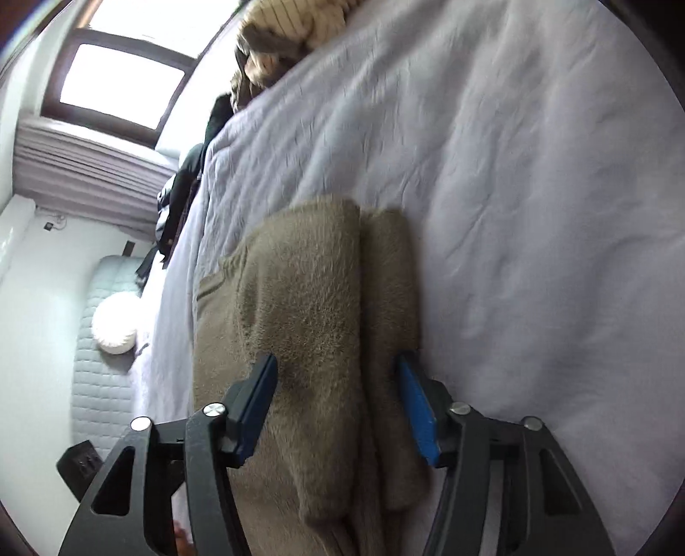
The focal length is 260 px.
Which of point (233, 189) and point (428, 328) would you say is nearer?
point (428, 328)

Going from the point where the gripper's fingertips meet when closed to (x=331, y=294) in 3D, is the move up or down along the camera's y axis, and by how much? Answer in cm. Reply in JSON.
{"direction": "up", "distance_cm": 3.5}

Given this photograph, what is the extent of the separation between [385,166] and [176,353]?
0.51 m

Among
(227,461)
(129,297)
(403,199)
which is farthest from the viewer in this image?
(129,297)

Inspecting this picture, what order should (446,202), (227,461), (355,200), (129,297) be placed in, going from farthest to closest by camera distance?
(129,297) → (355,200) → (446,202) → (227,461)

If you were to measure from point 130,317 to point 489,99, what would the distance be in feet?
5.28

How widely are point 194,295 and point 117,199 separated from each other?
1926 mm

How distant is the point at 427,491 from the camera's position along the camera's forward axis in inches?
3.49

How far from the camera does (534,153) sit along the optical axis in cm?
7.5

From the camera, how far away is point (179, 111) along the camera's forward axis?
122.9 cm

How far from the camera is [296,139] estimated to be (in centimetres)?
24.0

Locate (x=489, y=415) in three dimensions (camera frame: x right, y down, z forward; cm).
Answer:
(5.9, 4.7, 8.0)

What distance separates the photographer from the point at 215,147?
23.21 inches

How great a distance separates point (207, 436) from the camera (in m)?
0.06

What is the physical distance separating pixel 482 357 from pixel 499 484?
55mm

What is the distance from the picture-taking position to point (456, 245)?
10.8 centimetres

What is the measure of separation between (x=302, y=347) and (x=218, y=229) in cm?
31.8

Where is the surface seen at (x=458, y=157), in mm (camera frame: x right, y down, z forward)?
(61, -68, 111)

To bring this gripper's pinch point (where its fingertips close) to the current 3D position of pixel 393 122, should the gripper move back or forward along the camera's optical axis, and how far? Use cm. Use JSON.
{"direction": "forward", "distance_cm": 2.3}

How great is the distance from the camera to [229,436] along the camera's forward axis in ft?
0.23

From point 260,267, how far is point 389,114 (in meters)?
0.14

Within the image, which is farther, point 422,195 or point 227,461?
point 422,195

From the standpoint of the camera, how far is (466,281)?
0.333 feet

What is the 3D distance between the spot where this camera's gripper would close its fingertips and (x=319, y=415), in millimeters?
32

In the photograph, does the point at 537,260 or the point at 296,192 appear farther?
the point at 296,192

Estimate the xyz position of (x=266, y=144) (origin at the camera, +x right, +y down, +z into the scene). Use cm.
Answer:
(-8.6, -18.0, 28.1)

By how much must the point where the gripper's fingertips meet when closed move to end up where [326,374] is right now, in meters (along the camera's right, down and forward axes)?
(-0.005, -0.002, -0.023)
